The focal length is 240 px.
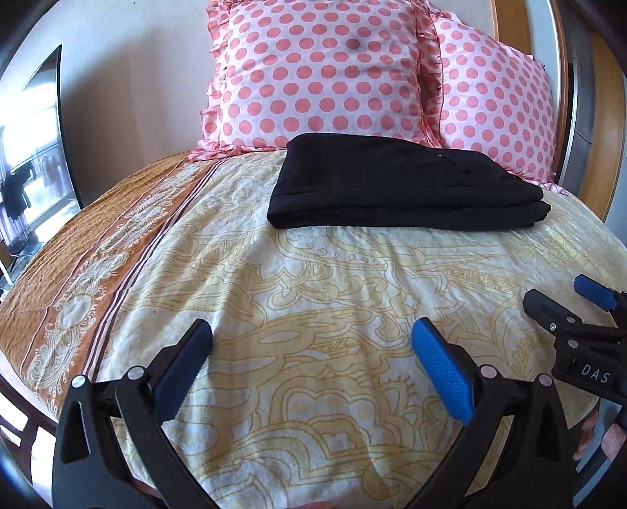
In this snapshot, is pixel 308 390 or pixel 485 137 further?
pixel 485 137

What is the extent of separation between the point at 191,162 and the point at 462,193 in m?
0.453

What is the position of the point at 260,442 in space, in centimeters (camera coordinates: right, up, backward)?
(-2.1, -7.5, -7.4)

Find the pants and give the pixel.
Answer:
(407,183)

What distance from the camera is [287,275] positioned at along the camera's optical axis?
152mm

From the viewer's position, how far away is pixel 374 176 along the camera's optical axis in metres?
0.234

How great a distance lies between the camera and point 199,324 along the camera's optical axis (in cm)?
10.0

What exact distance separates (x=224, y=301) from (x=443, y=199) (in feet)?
0.624

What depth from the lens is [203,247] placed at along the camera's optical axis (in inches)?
6.97

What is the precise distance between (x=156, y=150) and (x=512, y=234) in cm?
80.6

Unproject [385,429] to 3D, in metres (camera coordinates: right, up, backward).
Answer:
(0.030, -0.072, -0.077)

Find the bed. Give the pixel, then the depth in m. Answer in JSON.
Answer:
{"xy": [313, 282], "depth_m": 0.147}

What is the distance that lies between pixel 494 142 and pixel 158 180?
665mm

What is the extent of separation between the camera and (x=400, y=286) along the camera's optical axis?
0.471 feet

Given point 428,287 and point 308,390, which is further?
point 428,287

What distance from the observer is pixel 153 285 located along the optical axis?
0.137 m

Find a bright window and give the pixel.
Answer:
[28, 156]

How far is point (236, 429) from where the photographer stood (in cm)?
7.7

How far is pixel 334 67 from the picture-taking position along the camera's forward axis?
0.344m

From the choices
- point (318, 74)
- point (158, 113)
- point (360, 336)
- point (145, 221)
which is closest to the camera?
point (360, 336)
